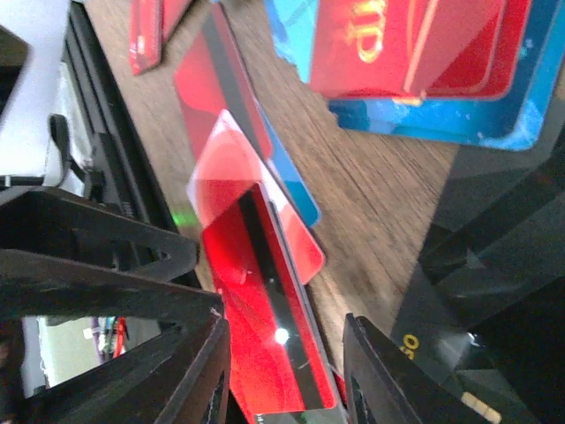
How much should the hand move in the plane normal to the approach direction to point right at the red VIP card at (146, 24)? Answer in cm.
8.9 centimetres to the left / 8.8 centimetres up
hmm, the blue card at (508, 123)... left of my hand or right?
Right
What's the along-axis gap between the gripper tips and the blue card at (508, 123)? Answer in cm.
About 0.5 centimetres
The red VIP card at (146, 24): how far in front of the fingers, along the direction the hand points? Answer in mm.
About 172 millimetres
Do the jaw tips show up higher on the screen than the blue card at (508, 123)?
No
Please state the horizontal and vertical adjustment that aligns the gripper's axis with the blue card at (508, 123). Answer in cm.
4.9 centimetres to the right / 5.7 centimetres up
